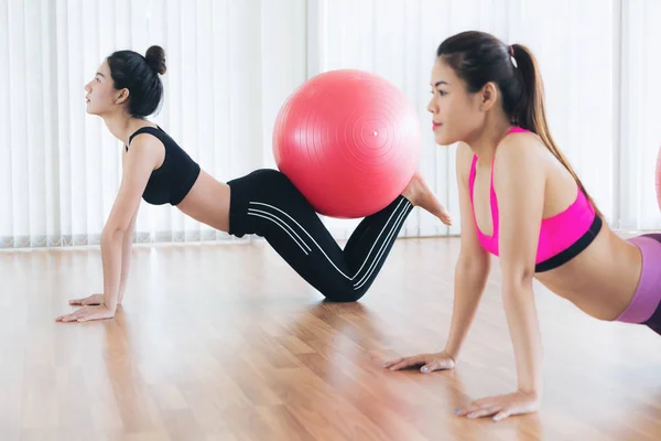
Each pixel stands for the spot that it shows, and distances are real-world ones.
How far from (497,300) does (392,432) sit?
60.2 inches

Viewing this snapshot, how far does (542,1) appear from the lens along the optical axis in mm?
5164

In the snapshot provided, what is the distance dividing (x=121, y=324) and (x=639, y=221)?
357 centimetres

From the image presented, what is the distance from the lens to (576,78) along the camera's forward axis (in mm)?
5215

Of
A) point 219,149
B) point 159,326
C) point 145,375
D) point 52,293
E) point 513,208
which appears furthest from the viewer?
point 219,149

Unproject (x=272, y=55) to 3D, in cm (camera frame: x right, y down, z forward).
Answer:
(-32, -91, 484)

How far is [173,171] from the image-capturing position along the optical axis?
292 cm

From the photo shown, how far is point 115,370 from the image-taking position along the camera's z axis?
222 centimetres

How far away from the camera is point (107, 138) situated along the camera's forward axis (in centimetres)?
459

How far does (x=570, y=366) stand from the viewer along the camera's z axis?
226 cm

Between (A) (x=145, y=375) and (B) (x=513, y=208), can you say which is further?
(A) (x=145, y=375)

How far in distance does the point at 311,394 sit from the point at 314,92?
123cm

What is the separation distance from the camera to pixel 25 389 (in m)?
2.06

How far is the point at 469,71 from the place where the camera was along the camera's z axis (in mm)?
1882

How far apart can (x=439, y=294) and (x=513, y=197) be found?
1553 millimetres

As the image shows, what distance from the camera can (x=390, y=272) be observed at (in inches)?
150

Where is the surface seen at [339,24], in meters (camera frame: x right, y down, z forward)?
(0.05, -1.10, 4.89)

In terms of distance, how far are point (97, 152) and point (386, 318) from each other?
2292 millimetres

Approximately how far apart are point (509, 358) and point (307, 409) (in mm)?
694

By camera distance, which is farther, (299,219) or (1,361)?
(299,219)

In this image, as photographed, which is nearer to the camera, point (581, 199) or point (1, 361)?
point (581, 199)

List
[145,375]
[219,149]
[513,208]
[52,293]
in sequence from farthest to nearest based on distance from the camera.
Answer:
[219,149] → [52,293] → [145,375] → [513,208]

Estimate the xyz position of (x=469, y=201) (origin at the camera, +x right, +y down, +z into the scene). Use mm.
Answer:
(331, -46, 2070)
